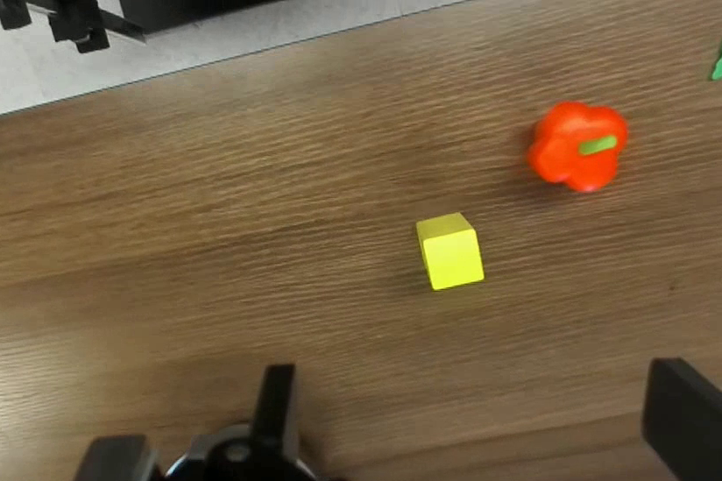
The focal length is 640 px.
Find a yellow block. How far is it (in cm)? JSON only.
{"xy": [447, 235], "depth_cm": 38.6}
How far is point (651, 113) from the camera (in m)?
0.407
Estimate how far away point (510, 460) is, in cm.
48.4
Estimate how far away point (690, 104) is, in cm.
40.5
